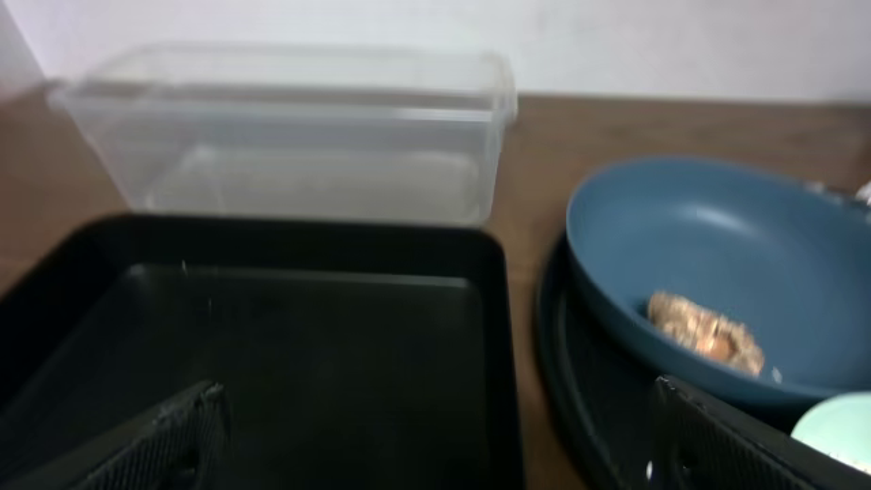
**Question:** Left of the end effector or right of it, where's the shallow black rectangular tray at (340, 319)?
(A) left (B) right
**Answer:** A

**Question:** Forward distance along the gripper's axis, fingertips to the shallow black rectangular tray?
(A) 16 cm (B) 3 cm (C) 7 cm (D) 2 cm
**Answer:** A

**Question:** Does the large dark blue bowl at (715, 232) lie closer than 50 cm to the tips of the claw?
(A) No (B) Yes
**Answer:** B

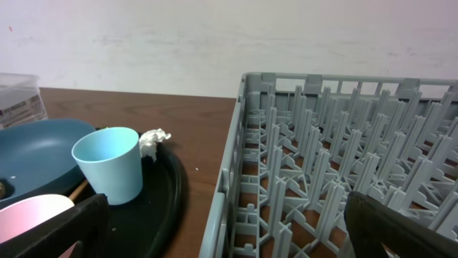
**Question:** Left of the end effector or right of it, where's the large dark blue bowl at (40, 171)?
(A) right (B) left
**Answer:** B

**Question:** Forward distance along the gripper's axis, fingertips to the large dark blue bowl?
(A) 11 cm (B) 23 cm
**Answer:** B

